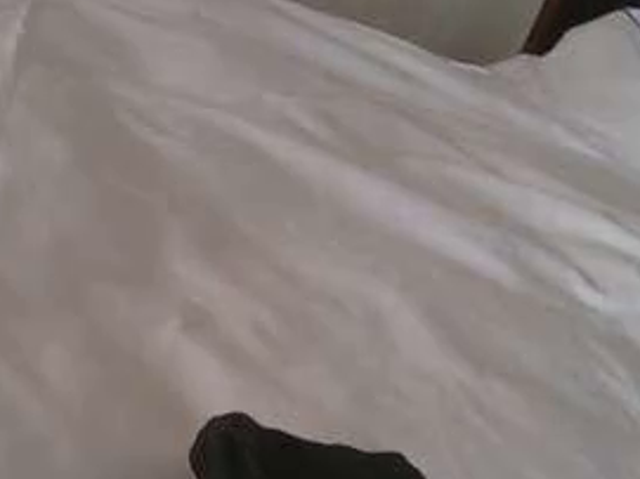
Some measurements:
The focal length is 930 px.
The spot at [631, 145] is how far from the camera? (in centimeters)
Roughly 112.9 centimeters
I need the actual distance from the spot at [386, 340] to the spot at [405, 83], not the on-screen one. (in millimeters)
Roughly 595 millimeters
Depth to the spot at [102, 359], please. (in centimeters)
Roughly 33.1 centimeters
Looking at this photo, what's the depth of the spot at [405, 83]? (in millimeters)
Roughly 990 millimeters
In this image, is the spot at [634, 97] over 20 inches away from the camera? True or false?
True
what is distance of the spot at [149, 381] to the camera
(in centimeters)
Roughly 33.2 centimeters
